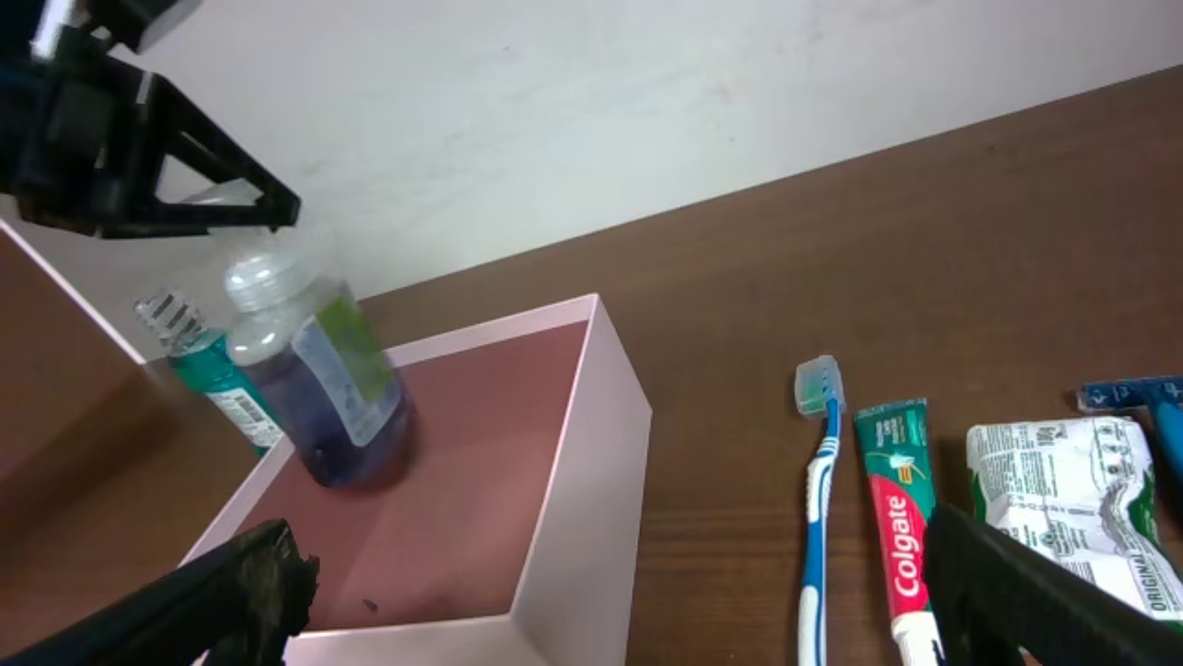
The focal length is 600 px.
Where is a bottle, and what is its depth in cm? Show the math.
Pixel: (302, 345)
Edges: (261, 393), (364, 324)
Apparent span = sqrt((364 - 261)**2 + (393 - 324)**2) = 124 px
True span ~ 6.3 cm
Distance from the camera = focal length * true span / apparent span = 600 * 6.3 / 124 = 30.5 cm
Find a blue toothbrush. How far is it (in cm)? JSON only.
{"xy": [819, 380], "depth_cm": 32.7}
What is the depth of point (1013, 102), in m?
0.508
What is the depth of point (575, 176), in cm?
62.9
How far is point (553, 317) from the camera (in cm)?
35.4
